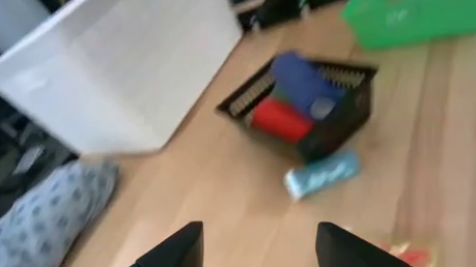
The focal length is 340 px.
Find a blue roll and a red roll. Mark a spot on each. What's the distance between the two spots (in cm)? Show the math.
Blue roll: at (307, 81), depth ≈ 33.2 cm
Red roll: at (280, 119), depth ≈ 34.4 cm
Offset across the image ≈ 4.4 cm
Depth offset = 34.4 - 33.2 = 1.2 cm
Straight-line distance = sqrt(offset across the image^2 + depth offset^2) = sqrt(4.4^2 + 1.2^2) = 4.6 cm
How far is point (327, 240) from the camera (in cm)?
9.5
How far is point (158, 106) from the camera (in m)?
0.501
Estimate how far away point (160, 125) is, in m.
0.508
